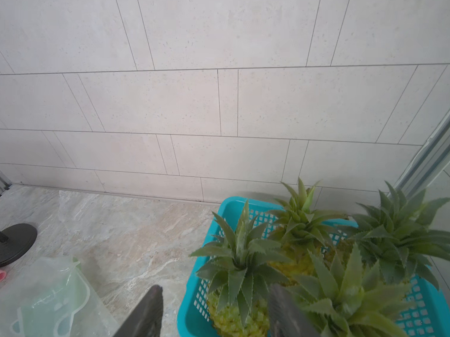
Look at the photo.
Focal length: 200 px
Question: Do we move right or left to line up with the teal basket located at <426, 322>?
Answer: Right.

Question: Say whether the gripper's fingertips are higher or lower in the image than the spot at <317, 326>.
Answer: Higher.

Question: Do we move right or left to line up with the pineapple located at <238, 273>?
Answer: Right.

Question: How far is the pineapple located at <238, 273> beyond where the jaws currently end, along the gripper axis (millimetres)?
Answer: 90 millimetres.

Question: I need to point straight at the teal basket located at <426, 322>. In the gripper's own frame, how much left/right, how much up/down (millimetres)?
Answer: 301 millimetres to the right; 208 millimetres down.

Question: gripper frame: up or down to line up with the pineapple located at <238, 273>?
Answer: Down.

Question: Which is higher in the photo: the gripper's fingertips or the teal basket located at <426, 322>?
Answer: The gripper's fingertips.

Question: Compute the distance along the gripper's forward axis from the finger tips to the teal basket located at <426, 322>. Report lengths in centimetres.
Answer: 11.0 centimetres.

